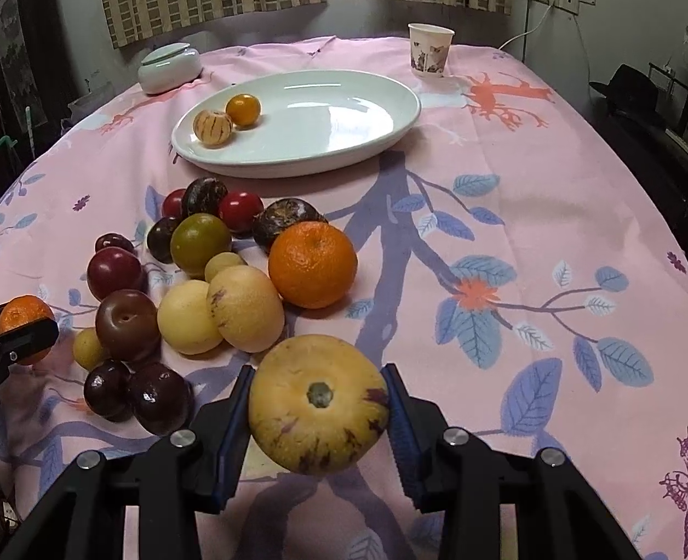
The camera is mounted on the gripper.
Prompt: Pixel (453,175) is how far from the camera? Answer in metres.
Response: Around 0.256 m.

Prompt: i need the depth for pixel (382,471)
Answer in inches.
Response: It's about 4.9 in away.

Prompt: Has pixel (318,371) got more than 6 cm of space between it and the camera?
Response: Yes

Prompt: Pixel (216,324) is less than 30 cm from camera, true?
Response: Yes

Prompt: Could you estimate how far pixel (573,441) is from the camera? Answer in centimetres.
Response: Maybe 12.0 cm.

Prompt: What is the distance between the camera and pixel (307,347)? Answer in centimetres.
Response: It's 10.3 cm away.

